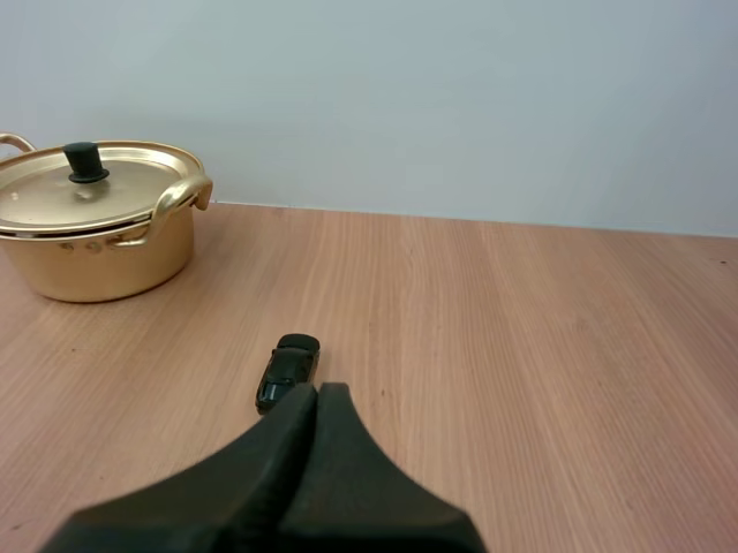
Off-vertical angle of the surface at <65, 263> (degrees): 12°
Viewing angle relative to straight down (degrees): 55°
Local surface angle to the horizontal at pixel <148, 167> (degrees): 5°
